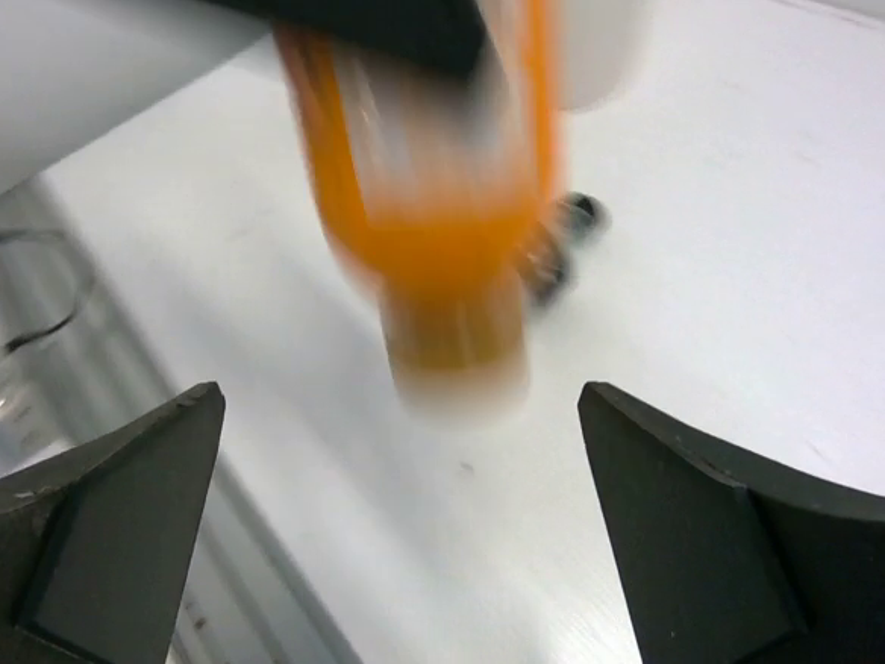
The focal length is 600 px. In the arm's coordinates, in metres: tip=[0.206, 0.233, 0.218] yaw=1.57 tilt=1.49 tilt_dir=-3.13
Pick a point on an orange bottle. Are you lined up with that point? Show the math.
Orange bottle: pixel (432, 175)
Spot straight below the gripper: (476, 592)
Gap right in the image ~ 0.016 m (as if seen from straight overhead; perspective puts the point's pixel left of the landing spot)
Gap up in the image ~ 0.030 m
Image right, in the arm's axes = (cos(yaw), sin(yaw)) = (cos(1.57), sin(1.57)) = (0.001, 1.000)
Image up, in the arm's axes = (-sin(yaw), cos(yaw)) = (-1.000, 0.001)
Move = gap right * image right + gap up * image up = 0.016 * (0.001, 1.000) + 0.030 * (-1.000, 0.001) = (-0.030, 0.016) m
Goal = tip + move = (0.206, 0.233) + (-0.030, 0.016) = (0.176, 0.249) m
Length of the move = sqrt((-0.030)**2 + 0.016**2) = 0.034 m
Lined up (within 0.02 m)? 0.034 >= 0.02, so no
